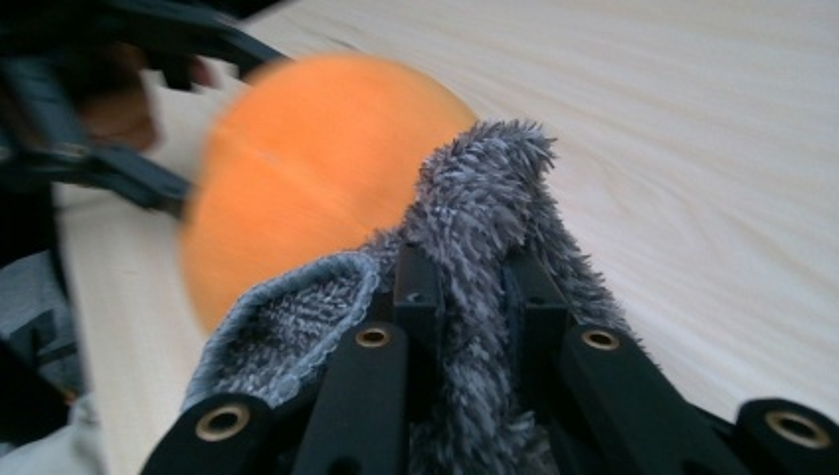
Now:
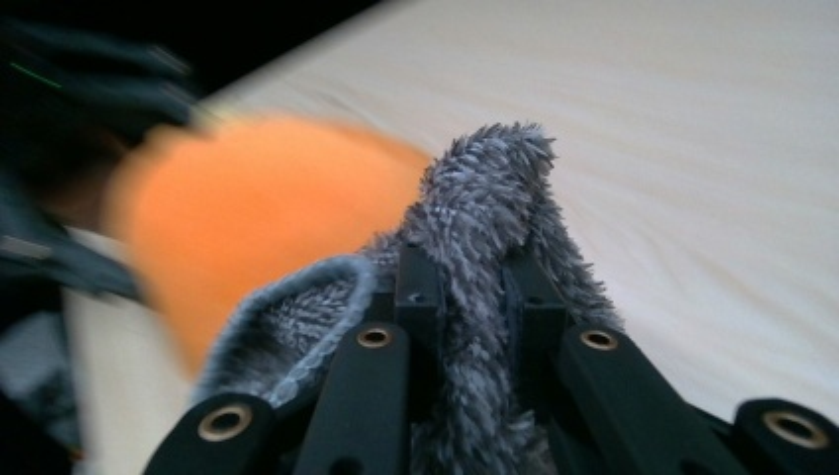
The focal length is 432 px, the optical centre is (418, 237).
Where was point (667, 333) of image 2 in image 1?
[705, 300]
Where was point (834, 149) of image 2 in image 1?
out of view
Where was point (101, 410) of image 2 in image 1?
[103, 351]
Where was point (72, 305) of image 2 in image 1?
[68, 244]
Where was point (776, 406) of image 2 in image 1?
on the gripper
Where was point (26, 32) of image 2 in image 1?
out of view
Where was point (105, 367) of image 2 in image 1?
[106, 307]
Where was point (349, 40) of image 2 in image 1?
out of view
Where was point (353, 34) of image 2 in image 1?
out of view
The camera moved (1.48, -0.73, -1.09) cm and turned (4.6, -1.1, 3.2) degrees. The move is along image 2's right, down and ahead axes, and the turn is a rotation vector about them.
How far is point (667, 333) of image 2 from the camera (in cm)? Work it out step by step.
In image 1: (705, 300)
Lens distortion: small
Corrected for the turn = (705, 300) rotated by (-4.6, 1.1, -3.2) degrees = (725, 320)
Shift in x = 725 - 667 = 58 px
Pixels from centre = 725 - 418 = 307 px
Depth = (focal length * move right - pixels from centre * move ahead) / shift = (432 * 1.48 - 307 * (-1.09)) / 58 = (639.36 - (-334.63)) / 58 = 973.99 / 58 = 16.8 cm
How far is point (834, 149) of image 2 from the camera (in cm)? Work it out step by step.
In image 1: out of view, so can't triangulate
Depth ≈ 20.9 cm
